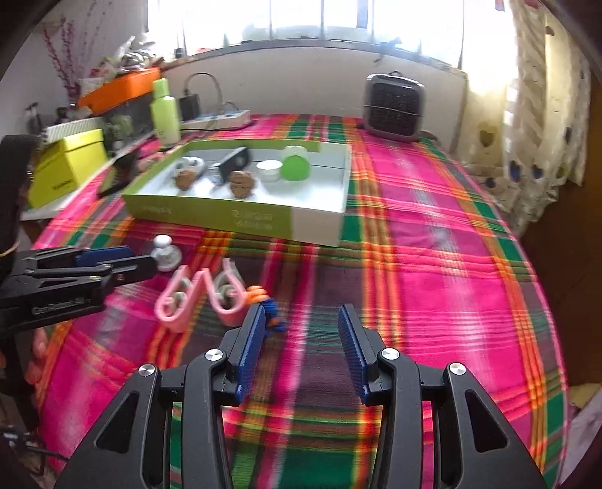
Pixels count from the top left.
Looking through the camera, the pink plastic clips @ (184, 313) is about 132 millimeters away.
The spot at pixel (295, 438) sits 94 millimeters from the camera.
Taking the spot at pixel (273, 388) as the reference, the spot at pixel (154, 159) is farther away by 211 millimeters.
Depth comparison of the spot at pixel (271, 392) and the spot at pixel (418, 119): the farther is the spot at pixel (418, 119).
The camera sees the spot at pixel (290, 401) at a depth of 109 millimeters.
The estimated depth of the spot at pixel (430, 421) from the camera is 92 millimeters.
